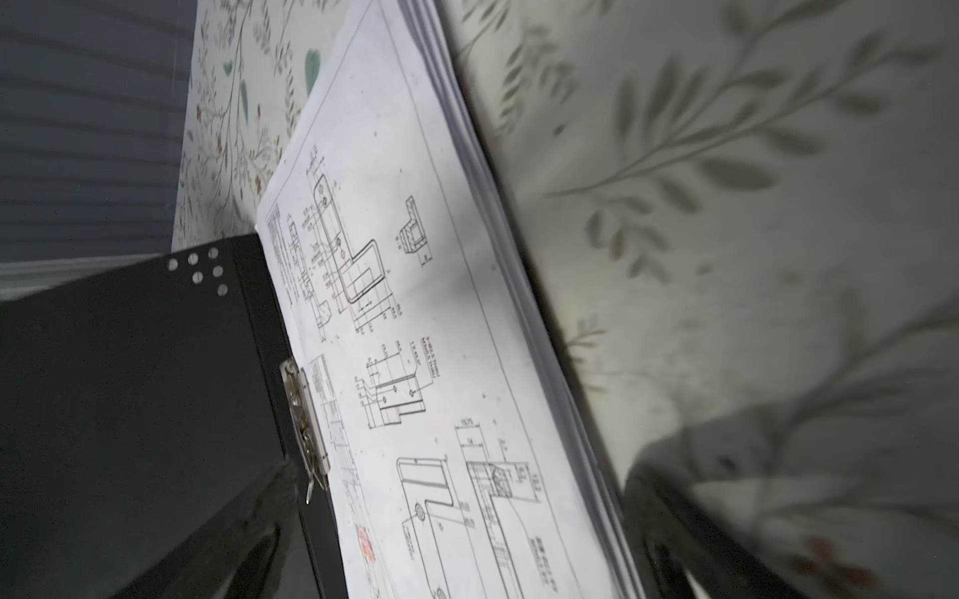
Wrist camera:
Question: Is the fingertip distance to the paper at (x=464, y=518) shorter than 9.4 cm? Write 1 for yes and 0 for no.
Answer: 1

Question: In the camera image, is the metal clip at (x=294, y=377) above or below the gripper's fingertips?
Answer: The metal clip at (x=294, y=377) appears above the gripper's fingertips in the camera image.

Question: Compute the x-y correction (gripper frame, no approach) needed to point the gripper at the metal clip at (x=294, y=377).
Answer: It's 0.126 m to the left and 0.084 m down in the gripper's frame.

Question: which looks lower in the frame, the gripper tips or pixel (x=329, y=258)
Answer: In the frame, the gripper tips appear lower than pixel (x=329, y=258).

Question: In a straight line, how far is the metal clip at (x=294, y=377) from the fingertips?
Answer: 0.209 m from the fingertips.

